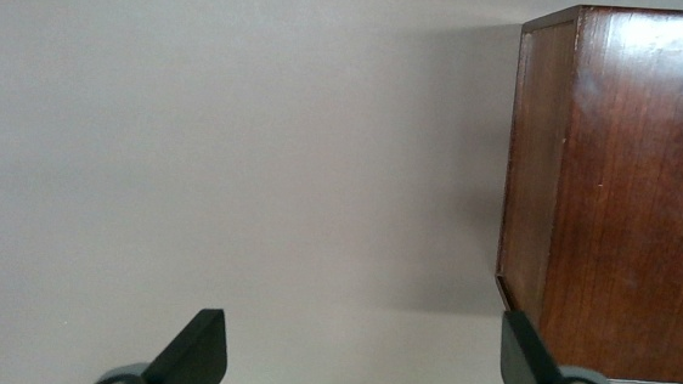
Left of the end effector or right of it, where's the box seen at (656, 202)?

From what I can see, right.

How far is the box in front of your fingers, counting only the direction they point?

25.2 centimeters forward.

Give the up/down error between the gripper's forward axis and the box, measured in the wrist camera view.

Estimate: 0.1 centimeters up.

